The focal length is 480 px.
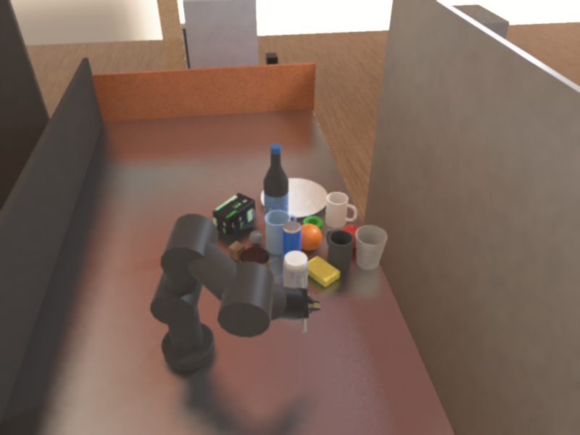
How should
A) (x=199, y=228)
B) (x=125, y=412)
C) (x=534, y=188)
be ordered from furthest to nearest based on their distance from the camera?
(x=534, y=188) → (x=125, y=412) → (x=199, y=228)

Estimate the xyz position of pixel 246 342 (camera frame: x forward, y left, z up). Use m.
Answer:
(1.183, 0.109, -0.310)

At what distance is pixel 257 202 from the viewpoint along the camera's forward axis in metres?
1.648

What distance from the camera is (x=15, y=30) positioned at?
2.281m

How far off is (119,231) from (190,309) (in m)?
0.640

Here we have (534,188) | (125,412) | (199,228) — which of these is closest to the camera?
(199,228)

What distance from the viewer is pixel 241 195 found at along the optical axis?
1563mm

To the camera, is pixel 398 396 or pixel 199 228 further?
pixel 398 396

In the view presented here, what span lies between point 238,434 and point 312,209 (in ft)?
2.588

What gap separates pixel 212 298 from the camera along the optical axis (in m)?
1.298

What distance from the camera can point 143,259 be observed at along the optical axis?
142.0 cm

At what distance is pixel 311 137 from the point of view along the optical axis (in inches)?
79.50

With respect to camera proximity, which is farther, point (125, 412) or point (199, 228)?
point (125, 412)

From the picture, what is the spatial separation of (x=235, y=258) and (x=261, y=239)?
10.2 cm

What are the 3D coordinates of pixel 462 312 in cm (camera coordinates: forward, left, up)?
(163.4, -59.3, -32.4)

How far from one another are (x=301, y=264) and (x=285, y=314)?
325 millimetres

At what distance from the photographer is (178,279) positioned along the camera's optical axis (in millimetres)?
943

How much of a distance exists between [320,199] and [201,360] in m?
0.735

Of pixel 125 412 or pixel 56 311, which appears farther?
pixel 56 311

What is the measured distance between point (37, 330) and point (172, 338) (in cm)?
38.9

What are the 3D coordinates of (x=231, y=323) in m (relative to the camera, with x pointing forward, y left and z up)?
(0.858, 0.105, -0.191)

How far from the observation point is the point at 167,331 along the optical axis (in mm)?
1168

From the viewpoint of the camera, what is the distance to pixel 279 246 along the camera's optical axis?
1.419 metres
